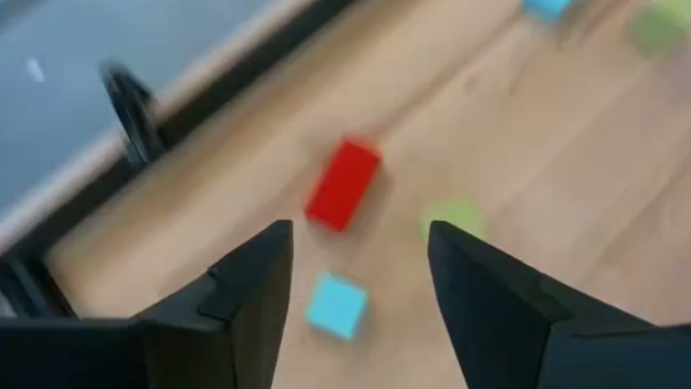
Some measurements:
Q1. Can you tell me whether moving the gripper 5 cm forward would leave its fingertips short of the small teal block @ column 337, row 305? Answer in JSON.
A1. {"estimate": true}

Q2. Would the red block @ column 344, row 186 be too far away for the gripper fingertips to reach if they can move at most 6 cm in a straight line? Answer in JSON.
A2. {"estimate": true}

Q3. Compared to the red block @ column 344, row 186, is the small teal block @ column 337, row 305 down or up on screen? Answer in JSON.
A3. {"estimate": "down"}

